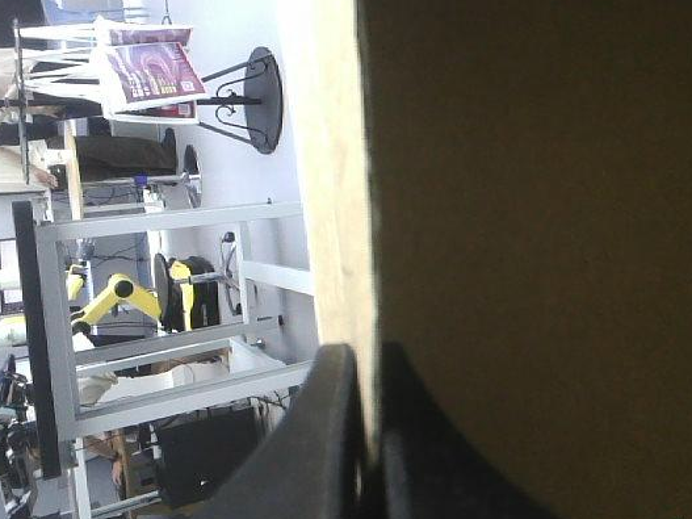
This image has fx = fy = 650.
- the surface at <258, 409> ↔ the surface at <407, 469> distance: 2.52 metres.
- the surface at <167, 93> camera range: 1.98 metres.
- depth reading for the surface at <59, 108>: 2.38 metres.
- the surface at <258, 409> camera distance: 2.52 metres.
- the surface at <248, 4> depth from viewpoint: 2.21 metres.
